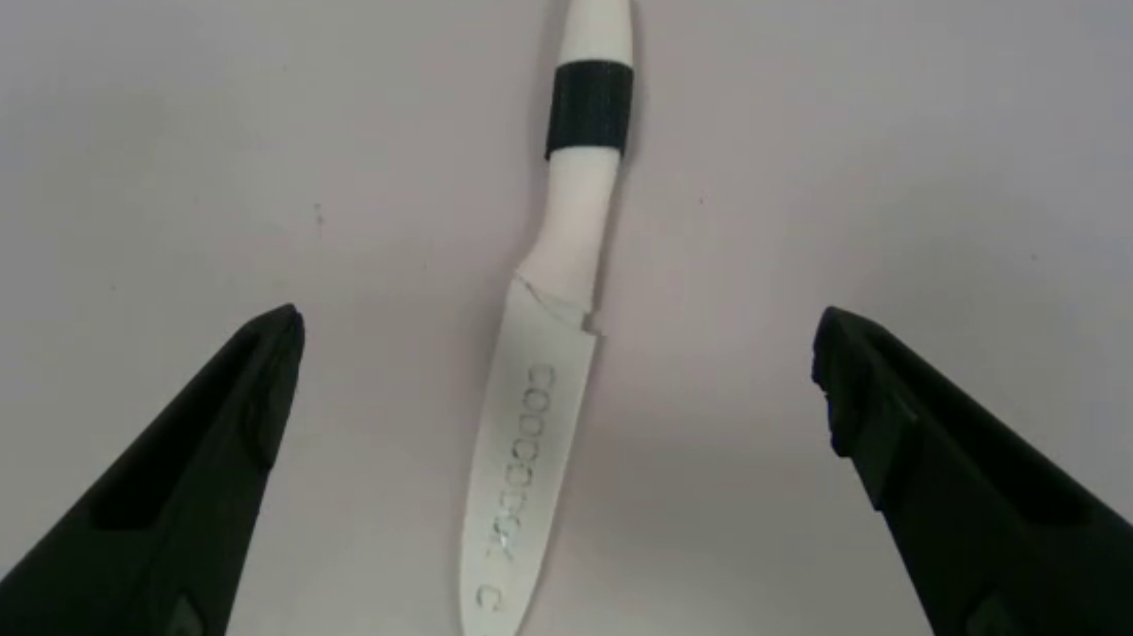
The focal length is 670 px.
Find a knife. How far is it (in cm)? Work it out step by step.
Position in the image: (544, 342)
Edge pixels: (502, 321), (595, 341)
Span in the image = √((595 − 502)² + (341 − 321)²) = 95 px
Physical span ≈ 2.6 cm
Depth = focal length × physical span ÷ span in the image = 670 × 2.6 ÷ 95 = 18.3 cm
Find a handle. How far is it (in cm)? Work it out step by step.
Position in the image: (594, 73)
Edge pixels: (548, 134), (623, 148)
Span in the image = √((623 − 548)² + (148 − 134)²) = 76 px
Physical span ≈ 2.1 cm
Depth = focal length × physical span ÷ span in the image = 670 × 2.1 ÷ 76 = 18.5 cm
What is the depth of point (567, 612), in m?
0.186
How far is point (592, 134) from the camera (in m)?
0.180
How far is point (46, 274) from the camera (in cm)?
20.3
